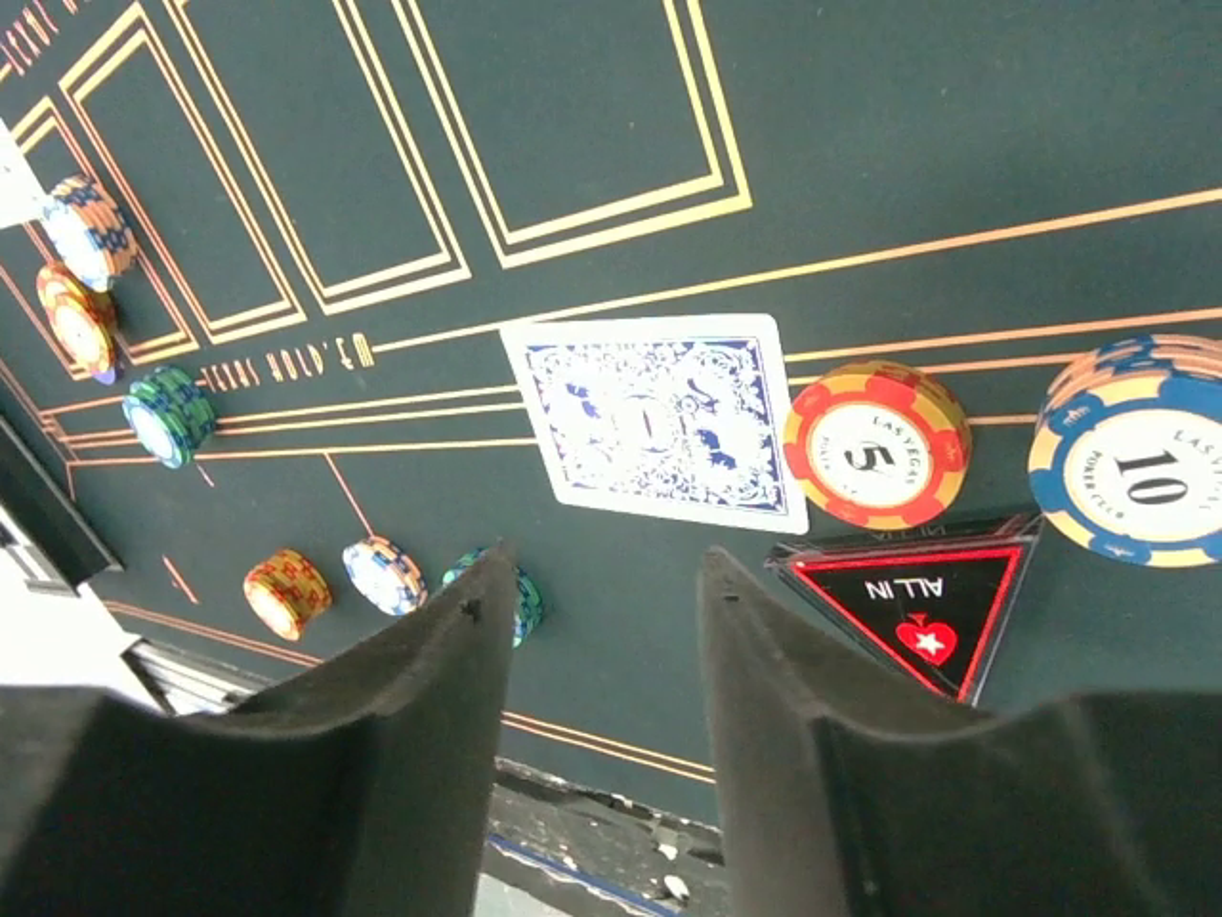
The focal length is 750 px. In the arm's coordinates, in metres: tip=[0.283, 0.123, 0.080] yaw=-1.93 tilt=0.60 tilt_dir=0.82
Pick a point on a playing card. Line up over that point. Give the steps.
Playing card: at (655, 411)
Where the gripper would land: (743, 414)
Offset right in the image ≈ -0.025 m
Offset up in the image ≈ -0.008 m
Image right, in the arm's axes = (cos(yaw), sin(yaw)) = (cos(-1.93), sin(-1.93)) = (-0.352, -0.936)
Image up, in the arm's axes = (-sin(yaw), cos(yaw)) = (0.936, -0.352)
Move = offset right × image right + offset up × image up = -0.025 × (-0.352, -0.936) + (-0.008) × (0.936, -0.352) = (0.001, 0.026) m
Goal = tip + move = (0.283, 0.123) + (0.001, 0.026) = (0.284, 0.149) m
Distance to move = √(0.001² + 0.026²) = 0.026 m
Lined up to begin with (within 0.02 m)? 0.026 ≥ 0.02, so no
